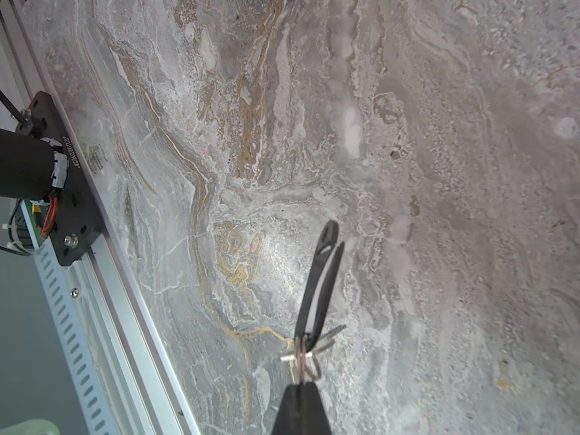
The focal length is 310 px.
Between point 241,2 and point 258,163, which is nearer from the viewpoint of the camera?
point 258,163

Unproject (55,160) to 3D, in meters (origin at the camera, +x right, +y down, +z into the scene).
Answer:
(-0.247, -0.056, 0.332)

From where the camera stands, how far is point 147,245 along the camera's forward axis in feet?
0.943

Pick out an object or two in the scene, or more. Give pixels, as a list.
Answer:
- black fob key [321, 281]

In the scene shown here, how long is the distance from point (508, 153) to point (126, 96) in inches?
13.15

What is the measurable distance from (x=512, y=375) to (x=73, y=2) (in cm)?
53.8

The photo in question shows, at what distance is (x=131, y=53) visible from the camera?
0.320 meters

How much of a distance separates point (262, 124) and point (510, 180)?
0.555 ft

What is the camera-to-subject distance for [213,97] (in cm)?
26.6

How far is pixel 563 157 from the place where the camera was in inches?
6.08

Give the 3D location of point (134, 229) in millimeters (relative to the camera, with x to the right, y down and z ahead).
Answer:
(-148, 11, 296)

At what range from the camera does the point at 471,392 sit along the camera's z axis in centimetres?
16.3

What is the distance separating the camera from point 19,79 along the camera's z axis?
0.424 metres

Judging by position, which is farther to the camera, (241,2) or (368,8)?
(241,2)

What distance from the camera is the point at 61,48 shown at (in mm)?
381

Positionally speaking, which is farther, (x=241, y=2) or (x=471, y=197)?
(x=241, y=2)

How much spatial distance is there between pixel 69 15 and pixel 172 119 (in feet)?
0.754

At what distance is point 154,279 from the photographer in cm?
27.9
